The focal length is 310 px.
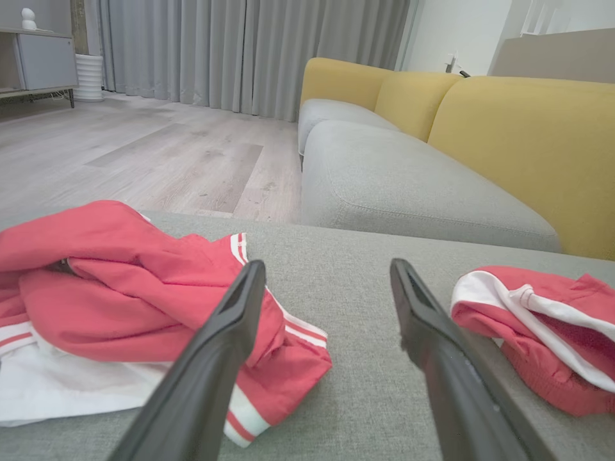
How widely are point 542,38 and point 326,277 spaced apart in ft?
5.506

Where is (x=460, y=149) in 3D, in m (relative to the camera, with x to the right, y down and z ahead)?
(0.626, -0.332, 1.256)

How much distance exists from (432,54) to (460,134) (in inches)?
59.98

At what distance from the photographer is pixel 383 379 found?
19.4cm

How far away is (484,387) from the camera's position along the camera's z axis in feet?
0.195

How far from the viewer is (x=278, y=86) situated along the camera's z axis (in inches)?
133.60

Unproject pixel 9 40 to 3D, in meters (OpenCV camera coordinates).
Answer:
(-1.710, -1.096, 1.825)

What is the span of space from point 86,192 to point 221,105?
2.530 meters

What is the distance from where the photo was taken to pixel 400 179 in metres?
0.714

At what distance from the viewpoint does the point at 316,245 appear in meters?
0.353

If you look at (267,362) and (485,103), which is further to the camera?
(485,103)

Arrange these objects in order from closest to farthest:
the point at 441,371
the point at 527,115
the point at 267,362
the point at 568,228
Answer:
the point at 441,371, the point at 267,362, the point at 568,228, the point at 527,115

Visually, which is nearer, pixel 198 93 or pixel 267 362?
pixel 267 362

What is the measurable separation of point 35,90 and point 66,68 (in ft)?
1.120

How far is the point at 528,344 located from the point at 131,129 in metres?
2.468

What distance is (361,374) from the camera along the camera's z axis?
0.643 feet

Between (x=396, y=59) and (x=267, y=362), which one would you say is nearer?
(x=267, y=362)

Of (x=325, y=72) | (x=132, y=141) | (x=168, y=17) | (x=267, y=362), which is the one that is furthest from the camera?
(x=168, y=17)

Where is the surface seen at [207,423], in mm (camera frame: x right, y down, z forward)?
(-19, 37, 59)

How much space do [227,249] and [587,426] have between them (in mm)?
297

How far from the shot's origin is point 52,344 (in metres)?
0.168

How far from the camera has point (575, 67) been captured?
1.109 meters

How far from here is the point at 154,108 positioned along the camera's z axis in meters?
2.931
